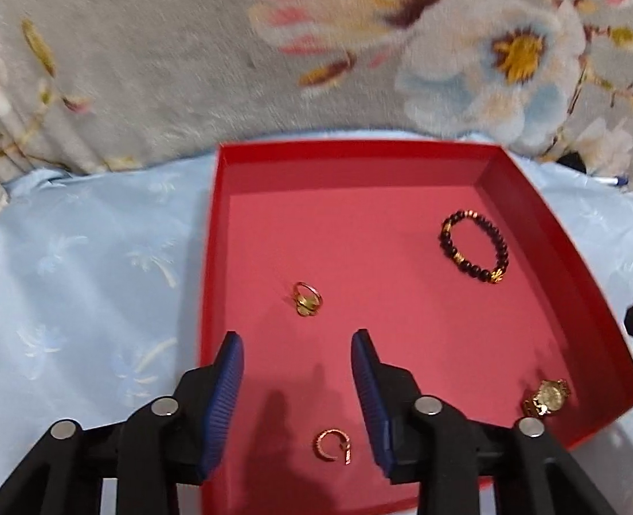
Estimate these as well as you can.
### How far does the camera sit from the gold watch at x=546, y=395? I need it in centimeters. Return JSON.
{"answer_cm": 16.6}

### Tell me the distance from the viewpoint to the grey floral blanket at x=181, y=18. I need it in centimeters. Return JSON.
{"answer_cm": 23.5}

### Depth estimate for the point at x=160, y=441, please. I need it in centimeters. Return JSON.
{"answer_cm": 6.3}

